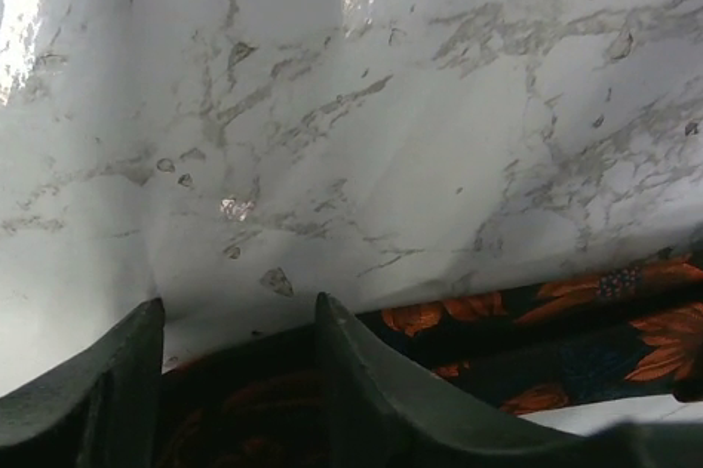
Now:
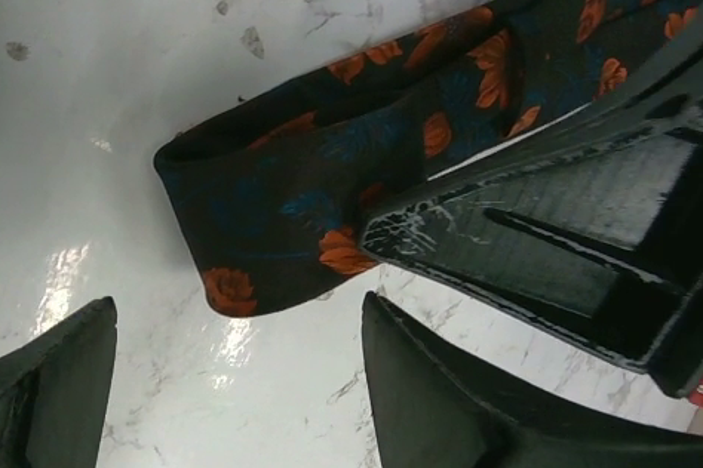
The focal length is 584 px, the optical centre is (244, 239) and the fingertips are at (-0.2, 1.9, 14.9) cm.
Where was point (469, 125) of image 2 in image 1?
[605, 394]
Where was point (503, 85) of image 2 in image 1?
[689, 360]
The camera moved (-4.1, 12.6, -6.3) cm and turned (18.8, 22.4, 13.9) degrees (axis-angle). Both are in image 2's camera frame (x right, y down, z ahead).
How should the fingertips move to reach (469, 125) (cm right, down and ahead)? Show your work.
Match in image 1: (605, 394)
Lens distortion: small
With the camera's turn undone = (605, 394) rotated by (-18.8, -22.4, -13.9) degrees = (410, 514)
Disparity in y = 514 - 125 = 389 px
Pixels from centre = 514 - 239 = 275 px
Depth = (focal length · move down - pixels from centre · move ahead) / disparity = (584 · 12.6 - 275 · (-6.3)) / 389 = (7358.4 - (-1732.5)) / 389 = 9090.9 / 389 = 23.4 cm
Right of the camera = (x - centre x) · depth / focal length = (469 - 244) · 23.4 / 584 = 9.0 cm
Down from the camera = (y - centre y) · depth / focal length = (125 - 239) · 23.4 / 584 = -4.6 cm
From the fingertips = (right, down, depth) - fingertips = (9.0, -4.6, 23.4) - (-0.2, 1.9, 14.9) = (9.2, -6.5, 8.5) cm
Is that point where the fingertips would close? no
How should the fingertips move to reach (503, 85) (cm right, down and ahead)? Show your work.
Match in image 1: (689, 360)
Lens distortion: small
With the camera's turn undone = (689, 360) rotated by (-18.8, -22.4, -13.9) degrees = (457, 456)
Disparity in y = 456 - 85 = 371 px
Pixels from centre = 456 - 239 = 217 px
Depth = (focal length · move down - pixels from centre · move ahead) / disparity = (584 · 12.6 - 217 · (-6.3)) / 371 = (7358.4 - (-1367.1)) / 371 = 8725.5 / 371 = 23.5 cm
Right of the camera = (x - centre x) · depth / focal length = (503 - 244) · 23.5 / 584 = 10.4 cm
Down from the camera = (y - centre y) · depth / focal length = (85 - 239) · 23.5 / 584 = -6.2 cm
From the fingertips = (right, down, depth) - fingertips = (10.4, -6.2, 23.5) - (-0.2, 1.9, 14.9) = (10.6, -8.1, 8.6) cm
Is that point where the fingertips would close? no
